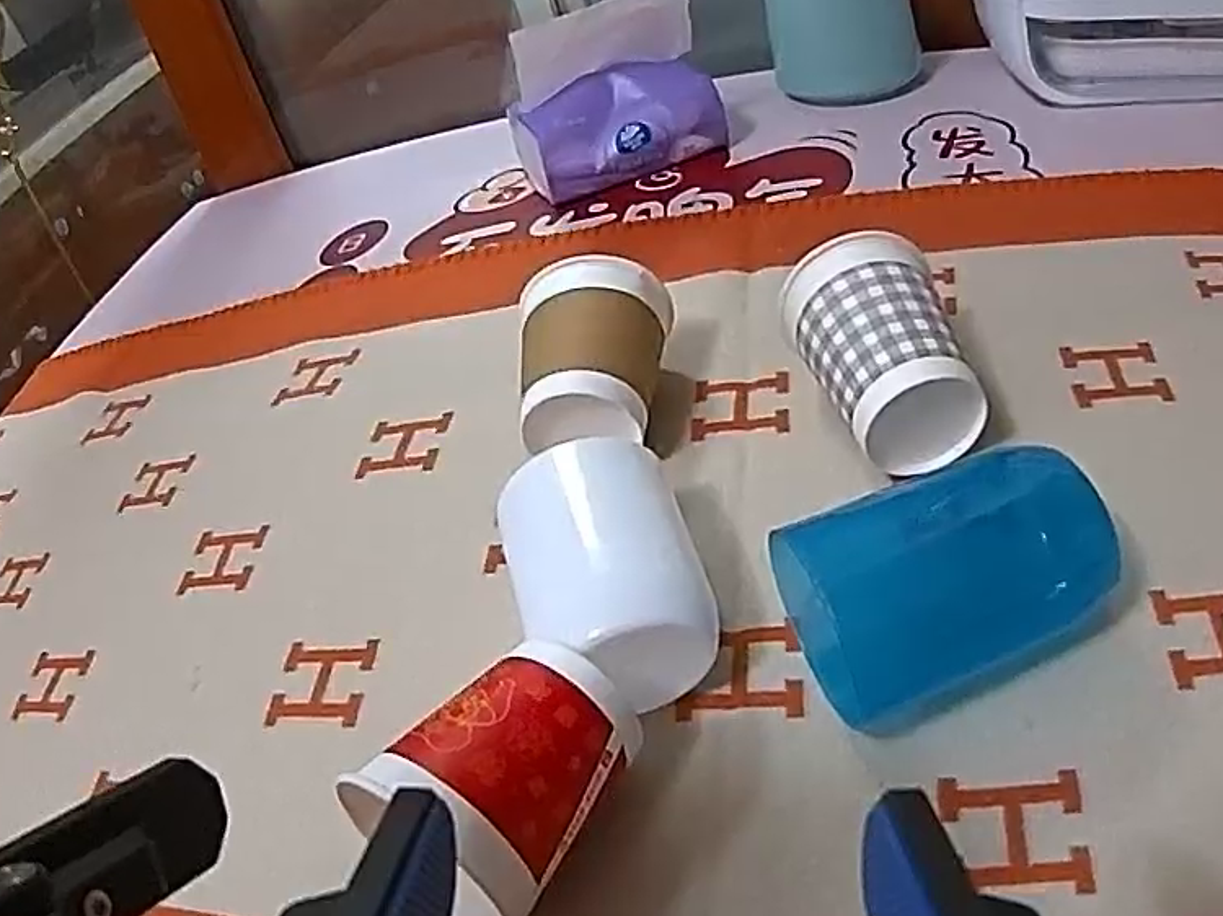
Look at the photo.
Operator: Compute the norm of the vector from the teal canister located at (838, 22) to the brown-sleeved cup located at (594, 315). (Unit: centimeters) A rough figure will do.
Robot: 37 cm
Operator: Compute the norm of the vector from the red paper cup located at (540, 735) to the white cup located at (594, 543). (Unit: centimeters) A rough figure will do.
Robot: 8 cm
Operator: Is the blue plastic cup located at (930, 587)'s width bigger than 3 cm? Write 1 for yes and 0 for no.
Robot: 1
